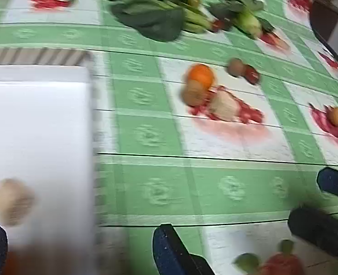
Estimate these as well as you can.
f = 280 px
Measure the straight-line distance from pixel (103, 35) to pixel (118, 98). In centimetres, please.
Pixel (118, 98) lies at a distance from pixel (103, 35) of about 11.5 cm.
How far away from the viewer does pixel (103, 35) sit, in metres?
Pixel (103, 35) has a depth from the camera of 0.323 m.
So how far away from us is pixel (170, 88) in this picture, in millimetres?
In camera coordinates, pixel (170, 88) has a depth of 290 mm.
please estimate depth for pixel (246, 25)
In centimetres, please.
From where the picture was taken, pixel (246, 25) is about 43.9 cm away.
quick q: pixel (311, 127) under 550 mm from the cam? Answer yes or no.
Yes.
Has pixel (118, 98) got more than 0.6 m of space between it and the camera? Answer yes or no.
No.
